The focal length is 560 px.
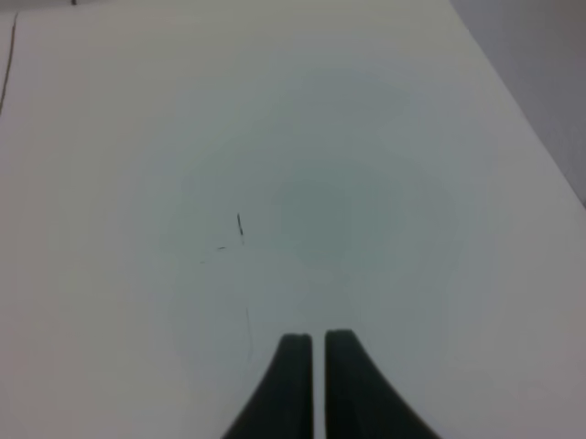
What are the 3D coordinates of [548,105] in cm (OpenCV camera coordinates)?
(23.9, -10.8, 53.1)

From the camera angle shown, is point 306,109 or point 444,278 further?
point 306,109

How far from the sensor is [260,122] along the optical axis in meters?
0.520

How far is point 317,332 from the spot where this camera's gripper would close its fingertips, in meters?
0.271

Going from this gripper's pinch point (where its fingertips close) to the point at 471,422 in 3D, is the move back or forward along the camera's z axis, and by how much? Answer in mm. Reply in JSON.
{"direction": "forward", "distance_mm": 229}

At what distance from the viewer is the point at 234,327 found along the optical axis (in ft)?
1.273

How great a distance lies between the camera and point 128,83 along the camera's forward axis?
1.812 feet

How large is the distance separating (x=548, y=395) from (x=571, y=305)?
75mm

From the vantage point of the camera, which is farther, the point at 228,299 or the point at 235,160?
the point at 235,160

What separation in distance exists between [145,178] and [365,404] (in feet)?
1.367

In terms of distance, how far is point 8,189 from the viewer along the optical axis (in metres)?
0.465

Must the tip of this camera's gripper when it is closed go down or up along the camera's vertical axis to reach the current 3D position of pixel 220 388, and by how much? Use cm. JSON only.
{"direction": "down", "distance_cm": 7.8}

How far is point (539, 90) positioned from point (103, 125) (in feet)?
1.362

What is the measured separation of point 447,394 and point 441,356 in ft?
0.087

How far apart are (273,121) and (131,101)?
0.138 meters

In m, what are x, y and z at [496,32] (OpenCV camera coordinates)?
(0.215, -0.200, 0.600)

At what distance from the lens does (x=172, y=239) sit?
0.436 meters

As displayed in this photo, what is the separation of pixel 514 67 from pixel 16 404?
52.5 centimetres

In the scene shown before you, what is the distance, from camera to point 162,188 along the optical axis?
18.42 inches

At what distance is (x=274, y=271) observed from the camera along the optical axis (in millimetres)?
418

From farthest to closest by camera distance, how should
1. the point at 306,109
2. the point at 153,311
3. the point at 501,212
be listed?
the point at 306,109, the point at 501,212, the point at 153,311

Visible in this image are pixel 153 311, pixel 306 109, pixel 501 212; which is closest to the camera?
pixel 153 311

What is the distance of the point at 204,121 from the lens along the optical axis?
0.520 meters

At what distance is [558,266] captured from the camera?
42.3 cm

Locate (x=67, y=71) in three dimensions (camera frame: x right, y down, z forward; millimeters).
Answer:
(-228, -149, 563)

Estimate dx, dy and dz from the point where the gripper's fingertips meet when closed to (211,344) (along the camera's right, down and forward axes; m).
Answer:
(-0.059, 0.055, 0.260)
